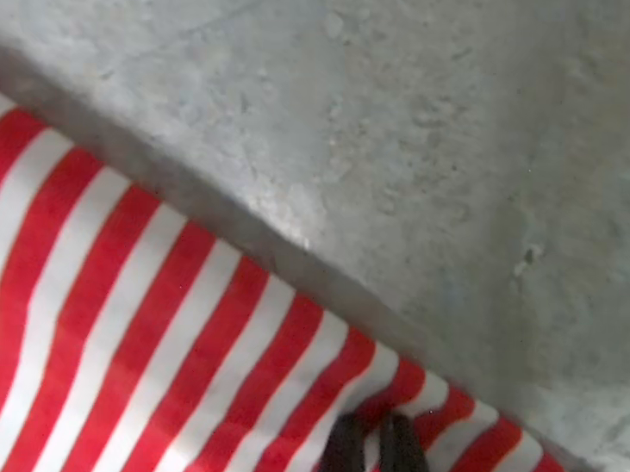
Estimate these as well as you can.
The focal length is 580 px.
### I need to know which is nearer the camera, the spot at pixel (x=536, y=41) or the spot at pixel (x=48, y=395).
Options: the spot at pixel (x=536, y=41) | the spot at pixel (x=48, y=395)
the spot at pixel (x=536, y=41)

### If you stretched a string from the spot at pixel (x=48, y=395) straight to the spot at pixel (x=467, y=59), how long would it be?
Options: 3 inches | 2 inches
3 inches

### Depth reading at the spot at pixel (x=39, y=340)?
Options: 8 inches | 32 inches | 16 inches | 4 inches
4 inches

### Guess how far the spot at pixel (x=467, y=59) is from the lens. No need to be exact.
3 inches

